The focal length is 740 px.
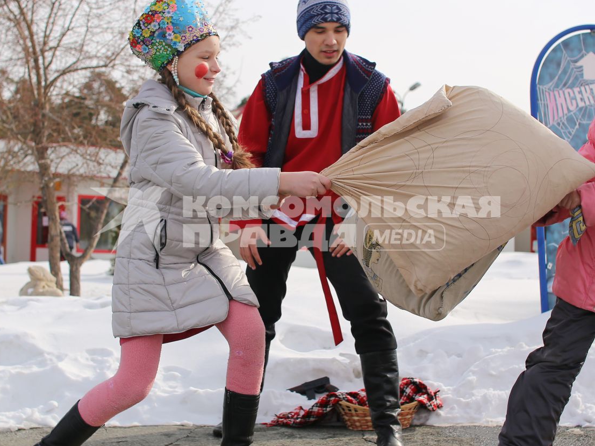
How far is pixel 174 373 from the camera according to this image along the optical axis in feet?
14.0

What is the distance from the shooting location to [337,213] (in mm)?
3206

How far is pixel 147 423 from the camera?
3702 millimetres

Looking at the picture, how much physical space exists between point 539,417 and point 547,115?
14.7ft

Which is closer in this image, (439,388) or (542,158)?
(542,158)

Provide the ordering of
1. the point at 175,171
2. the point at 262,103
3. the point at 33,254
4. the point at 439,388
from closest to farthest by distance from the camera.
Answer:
the point at 175,171 < the point at 262,103 < the point at 439,388 < the point at 33,254

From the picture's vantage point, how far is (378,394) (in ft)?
10.4

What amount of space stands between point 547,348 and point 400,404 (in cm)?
106

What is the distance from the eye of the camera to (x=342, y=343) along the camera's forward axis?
16.1 feet

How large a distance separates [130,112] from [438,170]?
3.46 ft

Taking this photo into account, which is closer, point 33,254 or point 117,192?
point 117,192

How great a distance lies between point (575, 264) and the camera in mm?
2610

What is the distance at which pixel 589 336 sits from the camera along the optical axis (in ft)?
8.44

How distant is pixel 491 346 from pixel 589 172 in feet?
7.70

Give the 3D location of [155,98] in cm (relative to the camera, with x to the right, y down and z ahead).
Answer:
(-47, -41, 244)

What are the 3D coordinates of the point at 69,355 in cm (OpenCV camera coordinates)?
(-135, 79, 435)

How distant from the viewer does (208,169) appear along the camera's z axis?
2346 mm

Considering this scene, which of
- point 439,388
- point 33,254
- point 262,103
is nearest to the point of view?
point 262,103

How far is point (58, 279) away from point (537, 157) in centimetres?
914

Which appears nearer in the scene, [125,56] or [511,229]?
[511,229]

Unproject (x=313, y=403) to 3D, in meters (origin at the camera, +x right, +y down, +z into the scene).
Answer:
(0.08, 0.92, 3.75)

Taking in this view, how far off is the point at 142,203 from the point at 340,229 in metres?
0.99

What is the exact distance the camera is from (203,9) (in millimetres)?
2580
